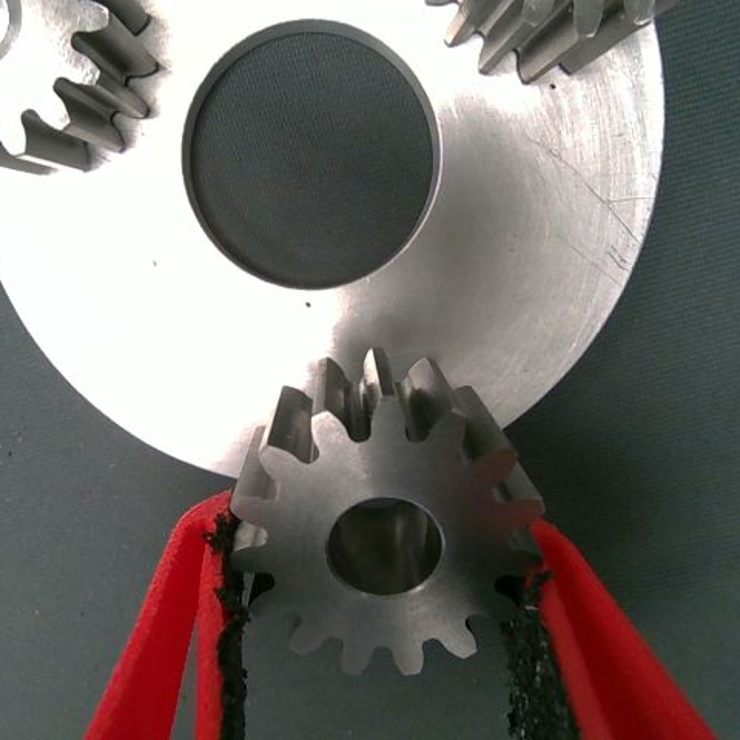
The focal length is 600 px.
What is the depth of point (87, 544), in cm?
14.3
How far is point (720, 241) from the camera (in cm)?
12.1
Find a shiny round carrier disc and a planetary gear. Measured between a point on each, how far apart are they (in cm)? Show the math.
Shiny round carrier disc: at (113, 307), depth ≈ 12.1 cm
Planetary gear: at (383, 526), depth ≈ 8.8 cm
Gap across the image ≈ 6.2 cm
Depth gap = 12.1 - 8.8 = 3.3 cm
Total distance = √(gap across the image² + depth gap²) = √(6.2² + 3.3²) = 7.0 cm
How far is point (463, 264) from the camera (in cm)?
11.7
